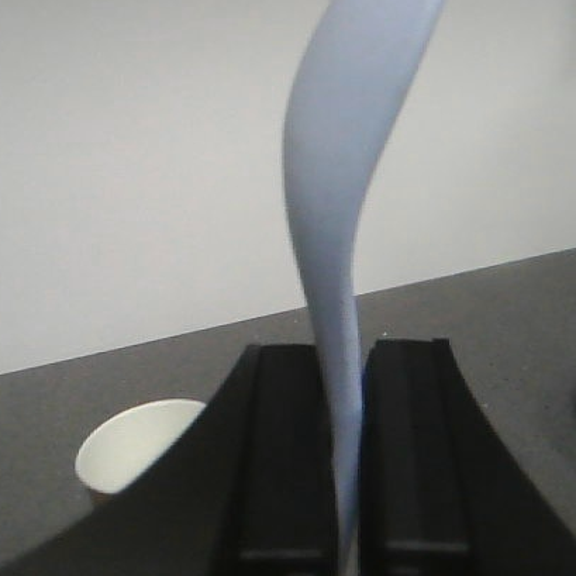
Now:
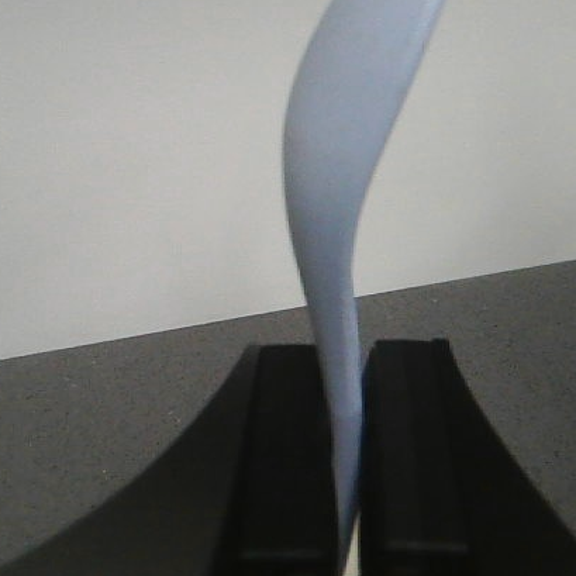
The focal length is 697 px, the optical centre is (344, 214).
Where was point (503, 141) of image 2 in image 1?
hidden
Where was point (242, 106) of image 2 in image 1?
[121, 160]
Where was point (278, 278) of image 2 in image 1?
[158, 309]
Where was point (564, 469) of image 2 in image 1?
hidden
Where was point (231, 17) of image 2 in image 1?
[108, 88]
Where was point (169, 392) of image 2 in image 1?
[56, 407]
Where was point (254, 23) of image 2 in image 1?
[128, 92]
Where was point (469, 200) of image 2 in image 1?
hidden
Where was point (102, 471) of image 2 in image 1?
out of view
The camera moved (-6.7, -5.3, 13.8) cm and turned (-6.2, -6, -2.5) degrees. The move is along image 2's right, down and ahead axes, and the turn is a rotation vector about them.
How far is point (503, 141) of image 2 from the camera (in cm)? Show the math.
In image 1: hidden, so can't triangulate
Depth by eye ≈ 72.5 cm
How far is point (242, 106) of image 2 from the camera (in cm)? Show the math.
In image 1: (121, 160)
Lens distortion: small
Corrected for the turn = (121, 160) rotated by (6.2, 6, 2.5) degrees = (201, 78)
Disparity in x = 201 - 242 = -41 px
Pixels from centre = 201 - 344 = -143 px
Depth = (focal length * move right - pixels from centre * move ahead) / disparity = (697 * (-6.7) - (-143) * 13.8) / (-41) = (-4669.9 - (-1973.4)) / (-41) = -2696.5 / (-41) = 65.8 cm
